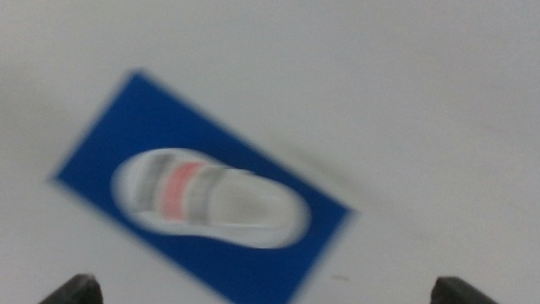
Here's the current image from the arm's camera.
(1) In three-dimensional space, how far apart are the spot at pixel (262, 47) and the spot at pixel (401, 137)?
Solution: 12.2 centimeters
(2) How far do you reckon the spot at pixel (359, 201) is from the spot at pixel (522, 298)?
Solution: 12.6 centimeters
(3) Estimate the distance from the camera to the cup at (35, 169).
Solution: not in view
(4) Any mat in view?
Solution: yes
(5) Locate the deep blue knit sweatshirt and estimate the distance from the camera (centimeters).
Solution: not found
